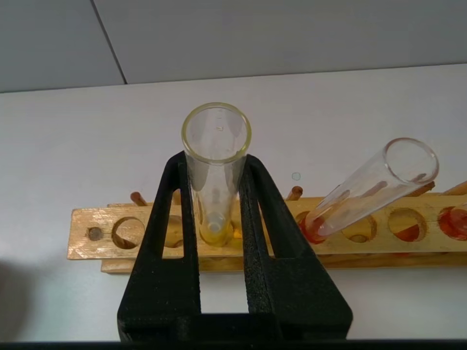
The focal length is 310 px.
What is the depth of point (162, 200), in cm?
10.9
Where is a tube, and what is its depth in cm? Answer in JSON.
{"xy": [401, 168], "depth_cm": 10.8}
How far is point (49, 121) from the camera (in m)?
0.37
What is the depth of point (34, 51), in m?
0.34
